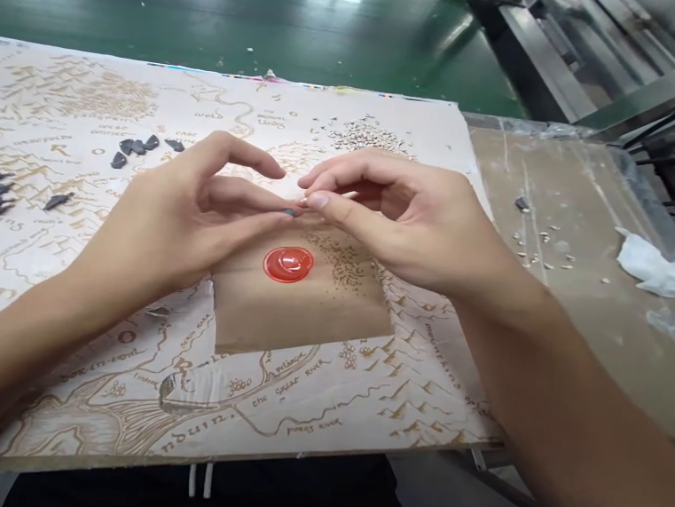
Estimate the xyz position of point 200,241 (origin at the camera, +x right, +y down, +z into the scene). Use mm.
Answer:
(-74, -8, 140)

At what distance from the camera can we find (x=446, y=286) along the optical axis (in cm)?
17.3

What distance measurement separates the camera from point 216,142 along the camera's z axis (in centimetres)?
12.5

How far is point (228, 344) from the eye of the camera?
196 millimetres

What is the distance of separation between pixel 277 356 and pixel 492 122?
437 millimetres

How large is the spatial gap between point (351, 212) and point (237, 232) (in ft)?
0.230

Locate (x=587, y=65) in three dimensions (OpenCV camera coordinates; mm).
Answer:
(392, -404, 511)

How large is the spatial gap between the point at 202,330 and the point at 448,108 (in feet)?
1.394

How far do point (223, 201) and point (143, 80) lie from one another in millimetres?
236

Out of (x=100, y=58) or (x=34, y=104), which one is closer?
(x=34, y=104)

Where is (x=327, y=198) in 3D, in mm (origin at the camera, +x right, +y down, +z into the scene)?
(-7, -46, 174)

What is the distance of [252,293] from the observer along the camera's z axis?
8.25 inches

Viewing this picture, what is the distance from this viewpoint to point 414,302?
270 millimetres

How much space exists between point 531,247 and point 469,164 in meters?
0.131

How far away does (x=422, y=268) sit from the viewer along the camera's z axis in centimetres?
16.8

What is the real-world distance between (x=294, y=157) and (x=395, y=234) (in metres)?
0.166

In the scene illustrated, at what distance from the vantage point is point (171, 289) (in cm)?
13.6

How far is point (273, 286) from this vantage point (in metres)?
0.218

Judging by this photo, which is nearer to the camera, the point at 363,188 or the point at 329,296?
the point at 363,188

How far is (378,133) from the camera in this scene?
306mm
